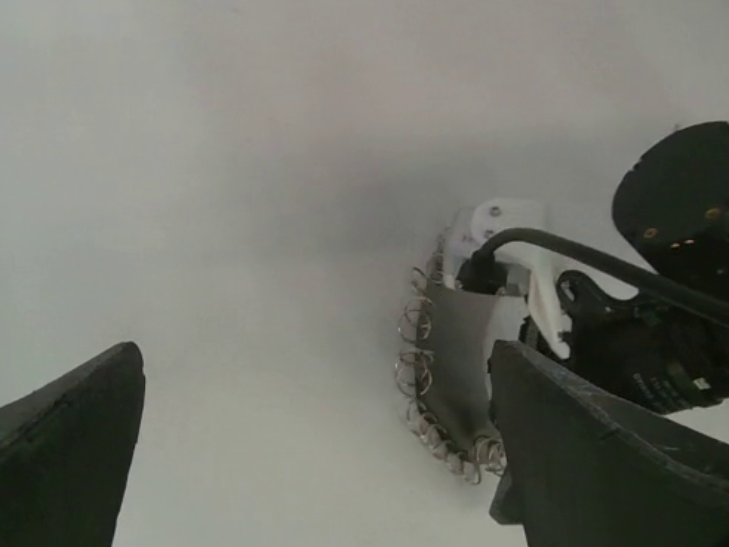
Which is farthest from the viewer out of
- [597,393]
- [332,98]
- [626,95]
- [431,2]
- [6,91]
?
[626,95]

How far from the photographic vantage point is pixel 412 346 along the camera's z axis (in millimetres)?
431

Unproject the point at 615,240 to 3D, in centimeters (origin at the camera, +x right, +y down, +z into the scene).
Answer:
(20.8, -2.7, 54.6)

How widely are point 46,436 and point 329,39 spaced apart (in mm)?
497

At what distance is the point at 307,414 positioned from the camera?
0.39 meters

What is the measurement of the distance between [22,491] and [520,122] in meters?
0.55

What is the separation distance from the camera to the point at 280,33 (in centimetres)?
52.2

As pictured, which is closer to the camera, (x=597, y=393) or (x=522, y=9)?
(x=597, y=393)

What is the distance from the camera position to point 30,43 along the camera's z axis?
0.43 m

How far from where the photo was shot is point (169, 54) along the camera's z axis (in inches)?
18.63

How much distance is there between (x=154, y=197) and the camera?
41.5cm

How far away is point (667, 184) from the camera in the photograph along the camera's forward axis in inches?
9.71

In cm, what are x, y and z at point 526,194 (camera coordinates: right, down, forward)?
(13.2, -6.4, 53.4)

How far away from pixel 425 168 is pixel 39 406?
436 millimetres

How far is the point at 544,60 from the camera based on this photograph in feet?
2.05

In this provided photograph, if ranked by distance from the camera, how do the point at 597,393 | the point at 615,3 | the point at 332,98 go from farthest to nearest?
the point at 615,3 > the point at 332,98 > the point at 597,393

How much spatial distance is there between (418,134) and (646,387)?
0.946 feet

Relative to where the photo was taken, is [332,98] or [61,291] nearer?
[61,291]

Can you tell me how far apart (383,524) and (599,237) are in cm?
30.4

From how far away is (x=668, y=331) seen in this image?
29.5 centimetres

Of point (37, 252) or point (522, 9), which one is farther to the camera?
point (522, 9)

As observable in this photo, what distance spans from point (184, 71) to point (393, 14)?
0.691 feet

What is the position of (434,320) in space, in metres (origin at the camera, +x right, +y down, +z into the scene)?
(0.048, 0.033, 0.446)
